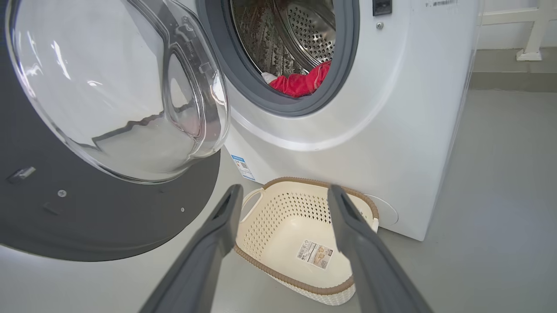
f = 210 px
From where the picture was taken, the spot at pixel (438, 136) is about 12 in away.
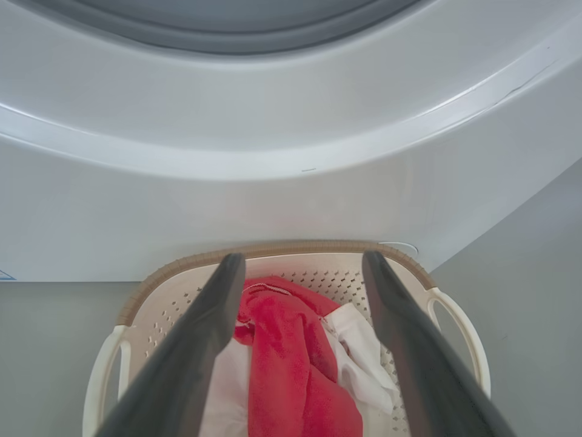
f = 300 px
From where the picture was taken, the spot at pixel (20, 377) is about 12 in away.
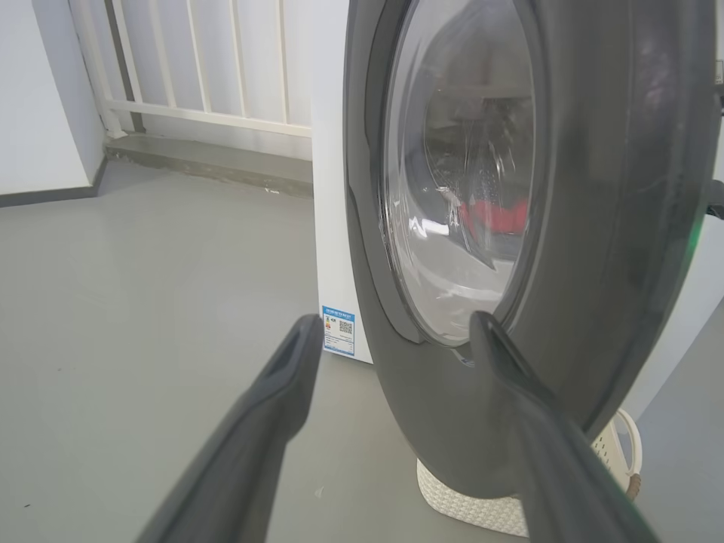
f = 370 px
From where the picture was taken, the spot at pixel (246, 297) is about 38 in away.
